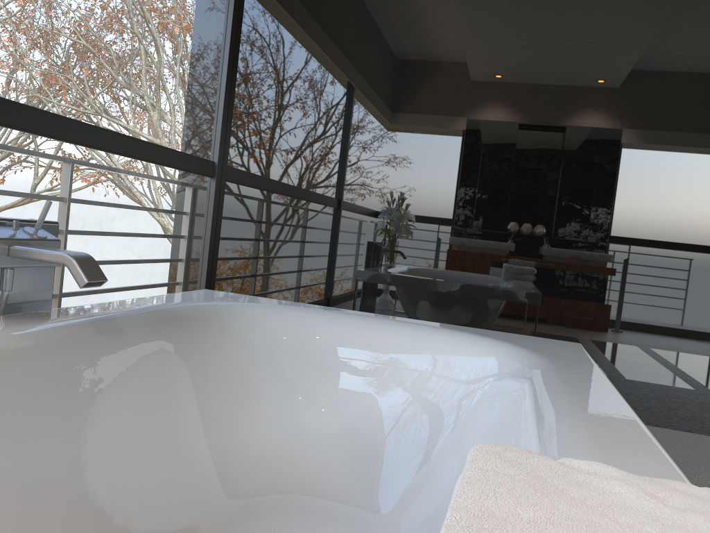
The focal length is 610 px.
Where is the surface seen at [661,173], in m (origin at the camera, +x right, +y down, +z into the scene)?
(1.48, -0.42, 2.97)

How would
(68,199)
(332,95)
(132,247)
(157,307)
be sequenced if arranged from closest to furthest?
(157,307)
(332,95)
(132,247)
(68,199)

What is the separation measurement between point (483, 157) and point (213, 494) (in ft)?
7.22

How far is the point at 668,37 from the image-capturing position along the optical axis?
2954 mm

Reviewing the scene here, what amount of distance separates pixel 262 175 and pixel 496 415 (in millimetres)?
2280

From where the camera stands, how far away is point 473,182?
3187 mm

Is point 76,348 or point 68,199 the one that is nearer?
point 76,348

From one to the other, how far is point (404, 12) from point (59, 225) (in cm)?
346

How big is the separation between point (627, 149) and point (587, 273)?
64 centimetres

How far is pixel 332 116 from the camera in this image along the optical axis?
11.0ft

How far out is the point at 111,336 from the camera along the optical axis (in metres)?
1.45

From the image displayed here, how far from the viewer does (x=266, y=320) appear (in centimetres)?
197

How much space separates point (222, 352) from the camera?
185cm

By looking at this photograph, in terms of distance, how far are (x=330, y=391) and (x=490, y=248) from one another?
60.8 inches

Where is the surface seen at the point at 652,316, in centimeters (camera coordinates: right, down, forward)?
(145, 27, 299)

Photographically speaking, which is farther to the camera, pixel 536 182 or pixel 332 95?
pixel 332 95

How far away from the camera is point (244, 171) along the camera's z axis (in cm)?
349

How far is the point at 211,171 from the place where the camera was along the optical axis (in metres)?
3.45

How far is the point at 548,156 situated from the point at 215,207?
183cm

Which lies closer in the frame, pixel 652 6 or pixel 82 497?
pixel 82 497

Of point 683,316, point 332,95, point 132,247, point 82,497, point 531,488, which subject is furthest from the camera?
point 132,247

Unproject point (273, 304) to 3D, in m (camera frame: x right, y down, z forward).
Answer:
(-0.27, 0.15, 2.06)

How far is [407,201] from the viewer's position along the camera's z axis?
3272mm
